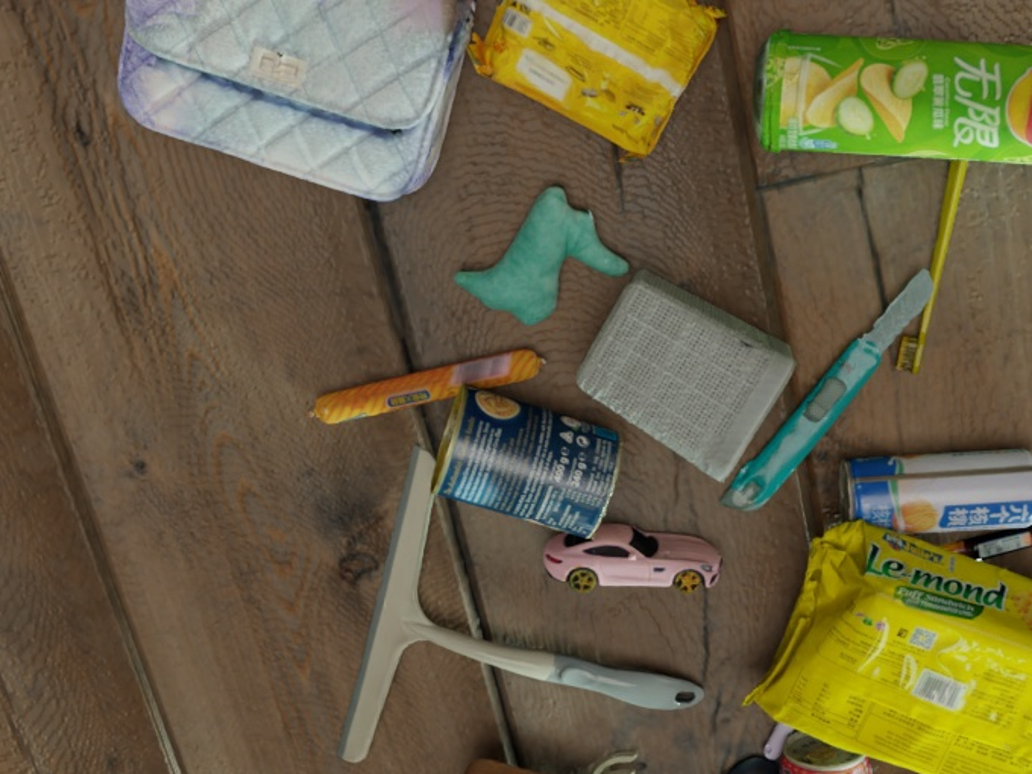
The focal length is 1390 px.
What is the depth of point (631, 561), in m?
0.930
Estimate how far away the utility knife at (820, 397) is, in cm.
92.9
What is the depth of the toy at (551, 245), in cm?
89.8
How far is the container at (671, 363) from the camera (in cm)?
89.1
